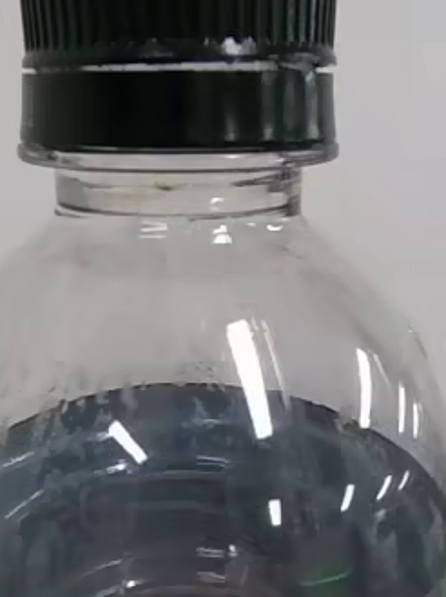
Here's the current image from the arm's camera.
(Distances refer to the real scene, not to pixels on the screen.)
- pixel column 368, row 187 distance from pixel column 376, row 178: 0.5 centimetres
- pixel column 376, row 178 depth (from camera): 29.2 centimetres
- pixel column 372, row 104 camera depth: 28.3 centimetres
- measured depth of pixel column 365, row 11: 27.3 centimetres
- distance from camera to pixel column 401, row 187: 30.1 centimetres
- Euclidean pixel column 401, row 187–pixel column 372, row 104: 3.7 centimetres
